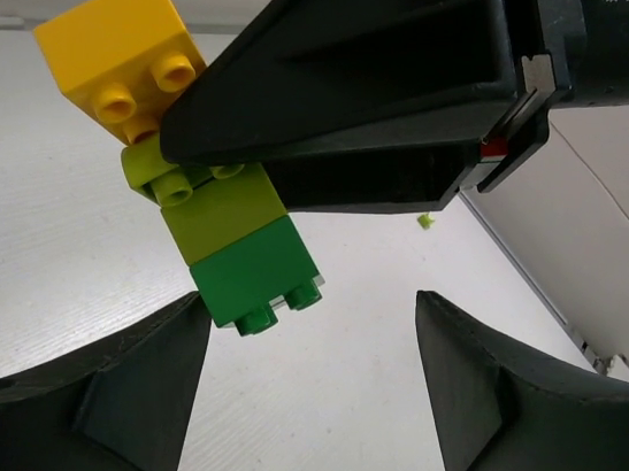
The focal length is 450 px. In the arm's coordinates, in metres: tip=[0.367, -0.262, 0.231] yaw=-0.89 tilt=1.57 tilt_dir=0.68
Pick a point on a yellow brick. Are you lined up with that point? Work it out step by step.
Yellow brick: pixel (121, 54)
Spot straight below the gripper: (310, 300)
Offset right in the image ≈ -0.073 m
Offset up in the image ≈ 0.016 m
Image right, in the arm's axes = (cos(yaw), sin(yaw)) = (cos(-0.89), sin(-0.89)) = (0.629, -0.777)
Image up, in the arm's axes = (-sin(yaw), cos(yaw)) = (0.777, 0.629)
Move = offset right * image right + offset up * image up = -0.073 * (0.629, -0.777) + 0.016 * (0.777, 0.629) = (-0.033, 0.067) m
Target = tip + move = (0.367, -0.262) + (-0.033, 0.067) = (0.334, -0.195) m
Length of the move = sqrt((-0.033)^2 + 0.067^2) = 0.075 m
Lined up (within 0.02 m)? 0.075 >= 0.02, so no
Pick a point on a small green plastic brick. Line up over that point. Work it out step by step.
Small green plastic brick: pixel (267, 267)
Spot straight below the gripper: (310, 300)
Offset right in the image ≈ -0.024 m
Offset up in the image ≈ -0.009 m (as if seen from straight overhead; perspective puts the point's pixel above the landing spot)
Image right, in the arm's axes = (cos(yaw), sin(yaw)) = (cos(-0.89), sin(-0.89)) = (0.629, -0.777)
Image up, in the arm's axes = (-sin(yaw), cos(yaw)) = (0.777, 0.629)
Move = offset right * image right + offset up * image up = -0.024 * (0.629, -0.777) + (-0.009) * (0.777, 0.629) = (-0.022, 0.013) m
Target = tip + move = (0.367, -0.262) + (-0.022, 0.013) = (0.345, -0.249) m
Length of the move = sqrt((-0.022)^2 + 0.013^2) = 0.026 m
Already lined up (within 0.02 m)? 0.026 >= 0.02, so no
